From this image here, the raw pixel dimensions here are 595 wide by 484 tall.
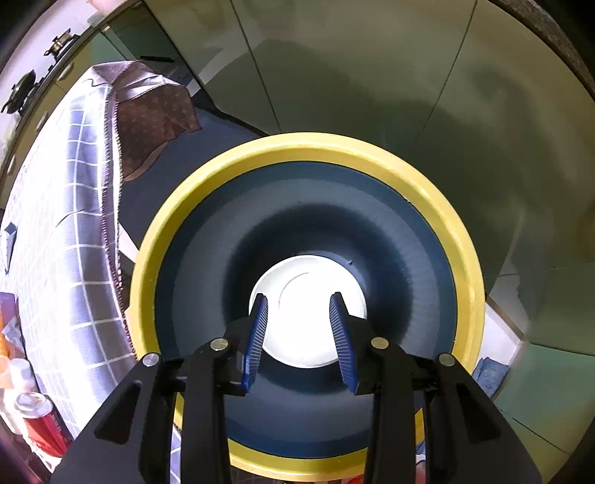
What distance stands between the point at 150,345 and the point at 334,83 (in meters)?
0.471

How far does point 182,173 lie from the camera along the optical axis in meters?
0.939

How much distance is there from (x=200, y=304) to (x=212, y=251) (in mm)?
45

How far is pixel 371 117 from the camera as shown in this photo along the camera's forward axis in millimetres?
377

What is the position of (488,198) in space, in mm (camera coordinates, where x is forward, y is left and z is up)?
(304, -358, 86)

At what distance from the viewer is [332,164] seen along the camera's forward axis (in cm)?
14.1

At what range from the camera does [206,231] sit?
6.44 inches

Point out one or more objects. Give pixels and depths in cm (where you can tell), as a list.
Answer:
- yellow-rimmed dark blue bin (465, 261): 10.5 cm
- white round dish (309, 328)

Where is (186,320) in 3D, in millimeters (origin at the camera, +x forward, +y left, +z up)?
(161, 85, -59)

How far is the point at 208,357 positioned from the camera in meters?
0.067

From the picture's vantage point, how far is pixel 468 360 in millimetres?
93

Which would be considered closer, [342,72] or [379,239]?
[379,239]

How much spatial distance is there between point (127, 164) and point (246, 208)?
378 millimetres

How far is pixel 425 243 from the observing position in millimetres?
138

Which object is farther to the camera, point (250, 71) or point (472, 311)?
point (250, 71)

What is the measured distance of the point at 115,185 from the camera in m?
0.146

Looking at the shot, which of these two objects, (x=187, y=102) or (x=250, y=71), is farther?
(x=250, y=71)

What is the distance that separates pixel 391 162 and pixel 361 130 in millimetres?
386
